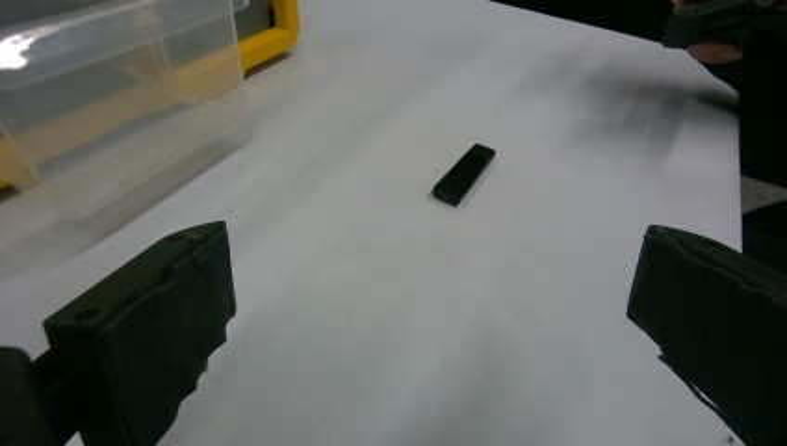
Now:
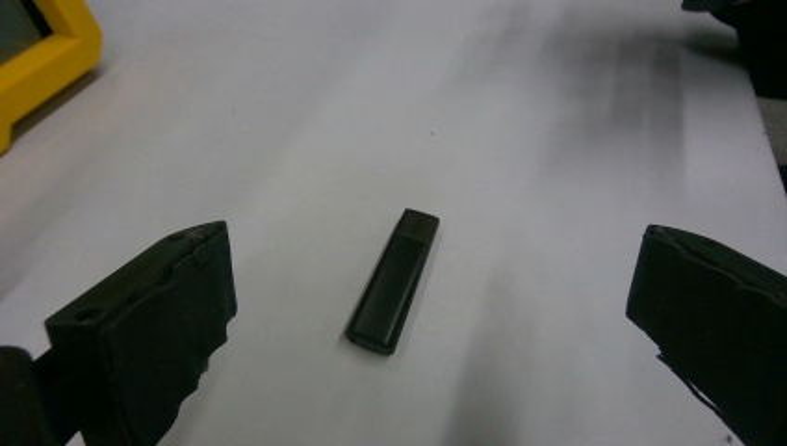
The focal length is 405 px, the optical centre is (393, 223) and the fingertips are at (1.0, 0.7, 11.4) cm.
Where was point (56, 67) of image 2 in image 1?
[274, 44]
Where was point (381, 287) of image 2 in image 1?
[454, 173]
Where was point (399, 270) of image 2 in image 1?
[466, 168]
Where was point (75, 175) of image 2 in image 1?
[277, 101]
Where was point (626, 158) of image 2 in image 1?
[626, 148]
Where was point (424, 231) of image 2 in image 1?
[485, 155]
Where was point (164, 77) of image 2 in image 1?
[329, 62]
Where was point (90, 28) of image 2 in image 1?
[295, 26]
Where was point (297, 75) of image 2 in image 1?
[414, 71]
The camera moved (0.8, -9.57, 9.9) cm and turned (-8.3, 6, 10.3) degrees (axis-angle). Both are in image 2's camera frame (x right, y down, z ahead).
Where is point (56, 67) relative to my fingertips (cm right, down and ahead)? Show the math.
Same point in image 1: (274, 44)
Lens distortion: small
Corrected for the turn = (274, 44) rotated by (8.3, -6, -10.3) degrees = (175, -9)
Disparity in x = 175 − 56 = 119 px
Pixels from centre = 175 − 393 = -218 px
Depth = (focal length × move right − pixels from centre × move ahead) ÷ disparity = (405 × 0.8 − (-218) × 9.9) ÷ 119 = (324 − (-2158.2)) ÷ 119 = 2482.2 ÷ 119 = 20.9 cm
Right of the camera ≈ -17.6 cm
Down from the camera ≈ -8.1 cm
Offset = (right, down, depth) − fingertips = (-17.6, -8.1, 20.9) − (1.0, 0.7, 11.4) = (-18.6, -8.8, 9.5) cm
Between the fingers? no
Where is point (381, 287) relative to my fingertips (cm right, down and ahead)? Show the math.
Same point in image 1: (454, 173)
Lens distortion: small
Corrected for the turn = (454, 173) rotated by (8.3, -6, -10.3) degrees = (397, 106)
Disparity in y = 106 − 287 = -181 px
Pixels from centre = 106 − 223 = -117 px
Depth = (focal length × move down − pixels from centre × move ahead) ÷ disparity = (405 × (-9.57) − (-117) × 9.9) ÷ (-181) = (-3875.85 − (-1158.3)) ÷ (-181) = -2717.55 ÷ (-181) = 15.0 cm
Right of the camera = (x − centre x) × depth ÷ focal length = (381 − 393) × 15.0 ÷ 405 = -0.4 cm
Down from the camera = (y − centre y) × depth ÷ focal length = (287 − 223) × 15.0 ÷ 405 = 2.4 cm
Offset = (right, down, depth) − fingertips = (-0.4, 2.4, 15.0) − (1.0, 0.7, 11.4) = (-1.4, 1.7, 3.6) cm
Between the fingers? no
